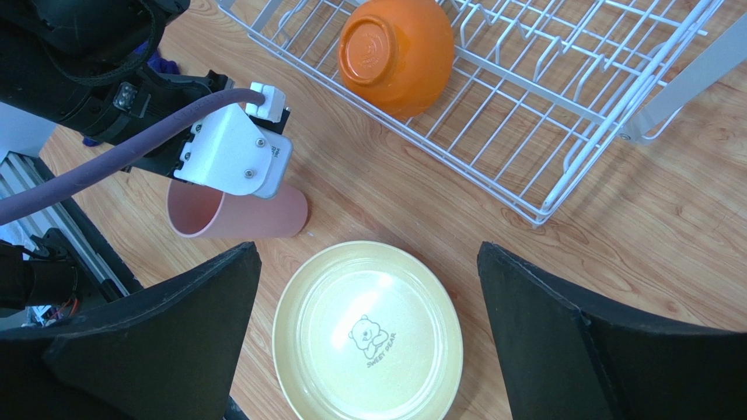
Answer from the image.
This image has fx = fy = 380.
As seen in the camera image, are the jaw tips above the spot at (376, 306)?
Yes.

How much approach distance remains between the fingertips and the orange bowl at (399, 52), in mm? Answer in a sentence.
Along the tool axis, the orange bowl at (399, 52) sits beyond the tool tip by 217 millimetres.

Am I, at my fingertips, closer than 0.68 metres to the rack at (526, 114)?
yes

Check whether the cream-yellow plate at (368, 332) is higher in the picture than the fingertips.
No.

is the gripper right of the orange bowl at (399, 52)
no

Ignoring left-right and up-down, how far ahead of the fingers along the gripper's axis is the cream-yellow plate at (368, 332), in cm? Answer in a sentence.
Along the tool axis, the cream-yellow plate at (368, 332) sits beyond the tool tip by 7 centimetres.

